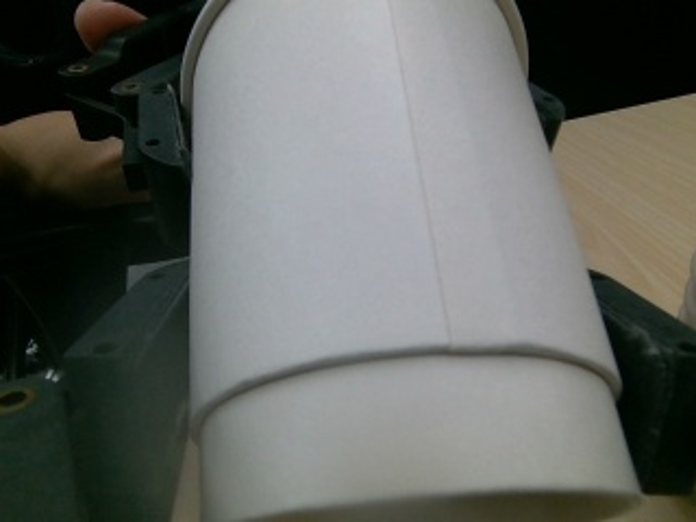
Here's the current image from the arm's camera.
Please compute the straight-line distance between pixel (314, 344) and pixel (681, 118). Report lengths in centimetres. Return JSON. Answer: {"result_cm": 54.3}
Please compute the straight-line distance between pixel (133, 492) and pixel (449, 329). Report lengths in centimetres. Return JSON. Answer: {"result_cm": 4.7}
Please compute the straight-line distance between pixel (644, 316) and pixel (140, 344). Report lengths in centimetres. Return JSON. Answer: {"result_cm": 7.1}
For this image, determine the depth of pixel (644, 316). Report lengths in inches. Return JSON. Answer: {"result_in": 2.8}
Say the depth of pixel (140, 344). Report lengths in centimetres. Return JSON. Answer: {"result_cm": 6.1}
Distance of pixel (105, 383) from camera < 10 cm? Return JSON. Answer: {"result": true}
